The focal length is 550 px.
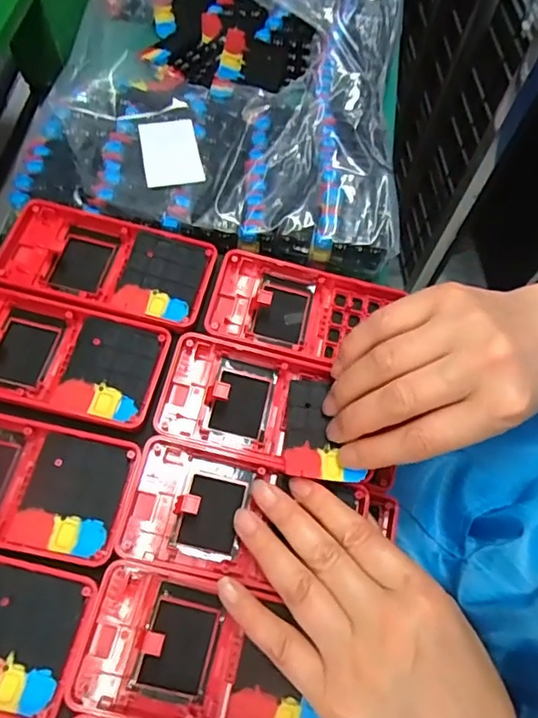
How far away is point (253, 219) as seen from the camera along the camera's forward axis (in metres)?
0.395

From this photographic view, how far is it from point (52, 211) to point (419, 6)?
0.893m

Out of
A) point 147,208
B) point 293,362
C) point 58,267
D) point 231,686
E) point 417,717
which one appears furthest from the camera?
point 147,208

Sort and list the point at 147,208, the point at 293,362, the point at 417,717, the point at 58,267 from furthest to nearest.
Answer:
the point at 147,208, the point at 58,267, the point at 293,362, the point at 417,717

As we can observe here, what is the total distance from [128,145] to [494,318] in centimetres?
30.6

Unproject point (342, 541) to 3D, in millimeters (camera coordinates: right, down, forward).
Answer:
(36, 89, 271)

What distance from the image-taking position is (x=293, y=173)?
419 mm

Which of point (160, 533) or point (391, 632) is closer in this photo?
point (391, 632)

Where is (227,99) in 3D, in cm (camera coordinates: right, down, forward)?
(-3.5, -21.9, 46.3)

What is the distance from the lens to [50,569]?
0.269 meters

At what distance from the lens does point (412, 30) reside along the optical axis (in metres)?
0.979

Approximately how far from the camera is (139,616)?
0.881 ft

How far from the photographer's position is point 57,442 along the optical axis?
29.9cm

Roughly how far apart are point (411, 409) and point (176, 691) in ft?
0.558

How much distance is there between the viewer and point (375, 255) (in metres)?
0.401

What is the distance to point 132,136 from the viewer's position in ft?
1.401

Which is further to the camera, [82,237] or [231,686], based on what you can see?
[82,237]

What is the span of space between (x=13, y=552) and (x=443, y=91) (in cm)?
87.2

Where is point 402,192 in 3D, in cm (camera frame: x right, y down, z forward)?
(25.8, -32.0, 104.3)

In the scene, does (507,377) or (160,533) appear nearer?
(507,377)

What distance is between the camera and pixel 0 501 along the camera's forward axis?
0.947ft

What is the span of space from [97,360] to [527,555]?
27.4 cm

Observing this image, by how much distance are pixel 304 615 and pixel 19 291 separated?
23.7 centimetres
